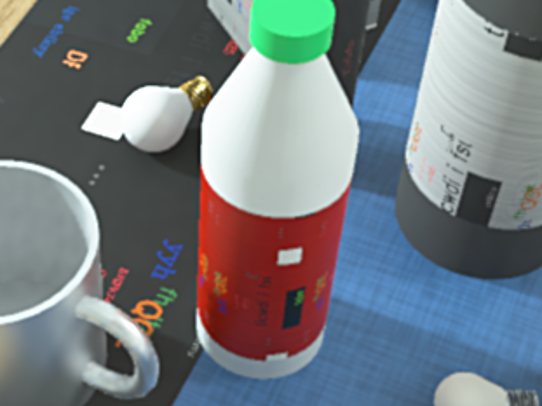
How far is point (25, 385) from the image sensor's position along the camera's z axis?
469 millimetres

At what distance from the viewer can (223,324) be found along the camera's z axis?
505 millimetres

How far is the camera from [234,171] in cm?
42.9

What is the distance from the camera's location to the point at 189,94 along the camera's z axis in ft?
2.04

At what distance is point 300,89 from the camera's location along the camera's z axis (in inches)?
16.22

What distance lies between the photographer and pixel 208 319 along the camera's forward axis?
0.52 metres

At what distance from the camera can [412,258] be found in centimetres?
58.3

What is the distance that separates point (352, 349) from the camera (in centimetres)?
54.3
